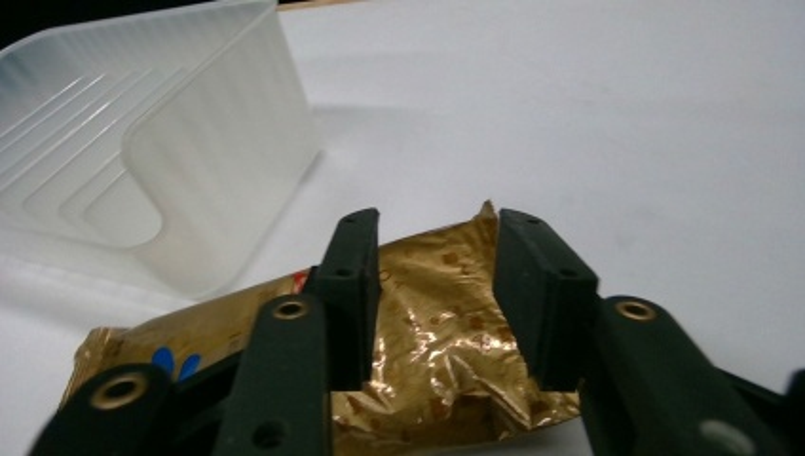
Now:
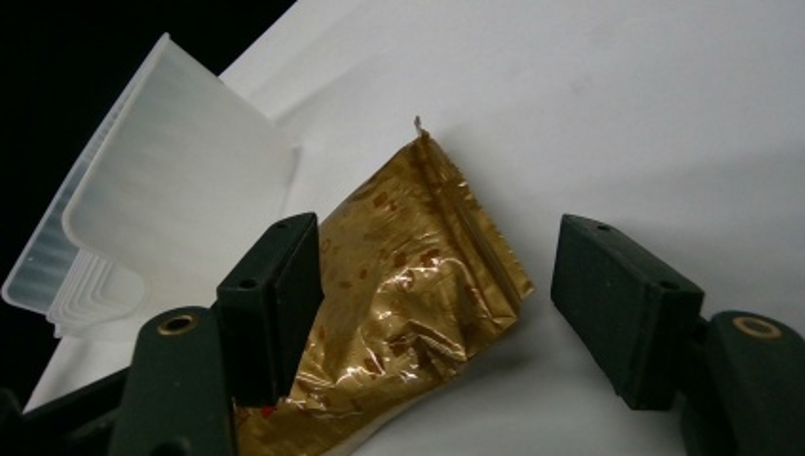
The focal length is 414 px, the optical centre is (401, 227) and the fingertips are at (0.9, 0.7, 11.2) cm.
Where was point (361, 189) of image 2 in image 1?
[424, 237]
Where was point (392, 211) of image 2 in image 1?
[463, 275]
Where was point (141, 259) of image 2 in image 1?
[169, 201]
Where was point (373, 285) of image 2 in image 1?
[446, 336]
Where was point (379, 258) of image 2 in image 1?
[453, 312]
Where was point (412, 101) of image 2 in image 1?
[463, 174]
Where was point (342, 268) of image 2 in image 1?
[407, 306]
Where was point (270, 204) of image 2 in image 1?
[279, 192]
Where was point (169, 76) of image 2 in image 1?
[268, 36]
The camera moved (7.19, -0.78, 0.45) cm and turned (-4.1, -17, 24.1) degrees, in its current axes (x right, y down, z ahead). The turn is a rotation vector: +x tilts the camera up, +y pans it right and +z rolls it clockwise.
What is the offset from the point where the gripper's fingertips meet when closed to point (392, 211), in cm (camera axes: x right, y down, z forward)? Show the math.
Match in image 1: (463, 275)
Lens distortion: small
Corrected for the turn = (463, 275) rotated by (4.1, 17, -24.1) degrees = (604, 190)
Shift in x = 604 - 392 = 212 px
Pixels from centre = 604 - 401 = 203 px
Depth = (focal length * move right - pixels from centre * move ahead) / shift = (414 * 7.19 - 203 * 0.45) / 212 = (2976.66 - 91.35) / 212 = 2885.31 / 212 = 13.6 cm
Right of the camera = (x - centre x) * depth / focal length = (392 - 401) * 13.6 / 414 = -0.3 cm
Down from the camera = (y - centre y) * depth / focal length = (211 - 227) * 13.6 / 414 = -0.5 cm
Offset = (right, down, depth) - fingertips = (-0.3, -0.5, 13.6) - (0.9, 0.7, 11.2) = (-1.2, -1.2, 2.4) cm
Between the fingers? no
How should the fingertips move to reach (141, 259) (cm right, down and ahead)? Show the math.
Match in image 1: (169, 201)
Lens distortion: small
Corrected for the turn = (169, 201) rotated by (4.1, 17, -24.1) degrees = (311, 239)
Shift in x = 311 - 141 = 170 px
Pixels from centre = 311 - 401 = -90 px
Depth = (focal length * move right - pixels from centre * move ahead) / shift = (414 * 7.19 - (-90) * 0.45) / 170 = (2976.66 - (-40.5)) / 170 = 3017.16 / 170 = 17.7 cm
Right of the camera = (x - centre x) * depth / focal length = (141 - 401) * 17.7 / 414 = -11.1 cm
Down from the camera = (y - centre y) * depth / focal length = (259 - 227) * 17.7 / 414 = 1.4 cm
Offset = (right, down, depth) - fingertips = (-11.1, 1.4, 17.7) - (0.9, 0.7, 11.2) = (-12.0, 0.7, 6.5) cm
Between the fingers? no
